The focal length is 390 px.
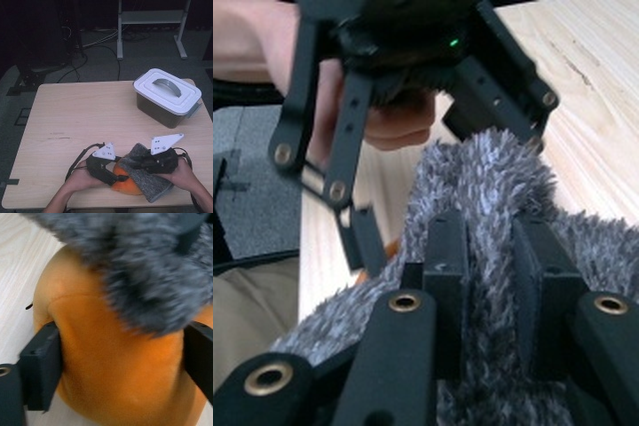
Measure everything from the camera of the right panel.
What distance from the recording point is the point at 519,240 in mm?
83

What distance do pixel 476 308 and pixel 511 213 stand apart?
0.081 ft

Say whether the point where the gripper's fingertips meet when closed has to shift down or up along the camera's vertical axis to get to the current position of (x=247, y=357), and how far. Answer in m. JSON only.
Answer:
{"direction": "down", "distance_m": 0.105}

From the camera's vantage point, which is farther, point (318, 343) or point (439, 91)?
point (439, 91)

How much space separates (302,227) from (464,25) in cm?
17.7

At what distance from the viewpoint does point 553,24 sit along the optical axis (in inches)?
17.25

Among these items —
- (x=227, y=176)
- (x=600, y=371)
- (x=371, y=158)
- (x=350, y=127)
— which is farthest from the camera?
(x=227, y=176)

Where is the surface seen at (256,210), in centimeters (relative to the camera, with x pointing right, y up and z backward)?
(-53.0, 0.9, -124.2)

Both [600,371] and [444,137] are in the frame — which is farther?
[444,137]

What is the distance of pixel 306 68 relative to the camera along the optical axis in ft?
0.48

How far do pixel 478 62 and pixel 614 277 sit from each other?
11.3cm

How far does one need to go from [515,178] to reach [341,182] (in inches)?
2.71

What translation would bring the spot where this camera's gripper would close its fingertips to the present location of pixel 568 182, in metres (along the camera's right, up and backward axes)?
(0.088, 0.029, -0.161)

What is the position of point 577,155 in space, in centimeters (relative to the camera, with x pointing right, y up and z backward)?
(11.7, 4.4, -29.0)

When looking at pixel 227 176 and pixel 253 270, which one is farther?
pixel 227 176

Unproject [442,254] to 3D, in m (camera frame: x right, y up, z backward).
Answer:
(0.003, -0.008, -0.077)

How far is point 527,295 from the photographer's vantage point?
0.07 meters

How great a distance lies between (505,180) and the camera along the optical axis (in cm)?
9.6

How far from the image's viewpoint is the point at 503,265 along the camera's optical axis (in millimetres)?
86

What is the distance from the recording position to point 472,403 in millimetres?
80

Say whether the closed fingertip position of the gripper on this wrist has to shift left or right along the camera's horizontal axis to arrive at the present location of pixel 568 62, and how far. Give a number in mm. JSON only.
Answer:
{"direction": "right", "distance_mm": 129}

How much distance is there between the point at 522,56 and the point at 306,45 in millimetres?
87

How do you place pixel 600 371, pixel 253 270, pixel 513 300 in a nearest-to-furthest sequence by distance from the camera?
1. pixel 600 371
2. pixel 513 300
3. pixel 253 270

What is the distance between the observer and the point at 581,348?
0.06m

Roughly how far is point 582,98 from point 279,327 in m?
0.33

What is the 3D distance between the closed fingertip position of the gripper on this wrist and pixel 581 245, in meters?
0.03

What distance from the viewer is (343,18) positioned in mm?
145
